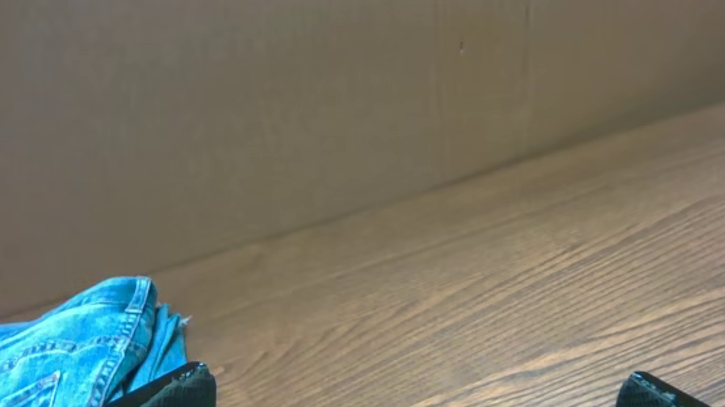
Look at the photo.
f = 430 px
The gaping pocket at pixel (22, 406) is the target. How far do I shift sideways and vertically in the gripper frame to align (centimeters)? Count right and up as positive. (-29.3, -17.9)
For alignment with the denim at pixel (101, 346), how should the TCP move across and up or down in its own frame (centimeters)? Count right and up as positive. (-25.7, -15.8)
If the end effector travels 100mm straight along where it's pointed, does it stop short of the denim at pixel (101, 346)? yes
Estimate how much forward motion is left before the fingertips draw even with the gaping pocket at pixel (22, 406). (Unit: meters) 0.154
